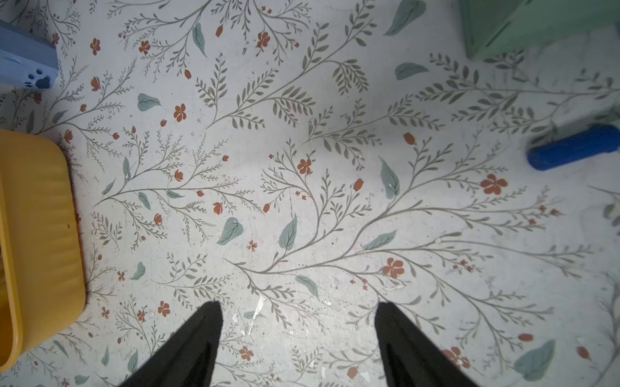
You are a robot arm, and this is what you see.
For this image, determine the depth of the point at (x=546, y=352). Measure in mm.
About 153 mm
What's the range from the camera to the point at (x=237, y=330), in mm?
About 220 mm
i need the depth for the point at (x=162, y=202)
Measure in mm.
About 241 mm
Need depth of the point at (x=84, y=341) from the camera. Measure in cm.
About 28.4 cm
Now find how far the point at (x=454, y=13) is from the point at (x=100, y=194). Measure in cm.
About 39.7 cm
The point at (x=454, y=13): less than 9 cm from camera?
No
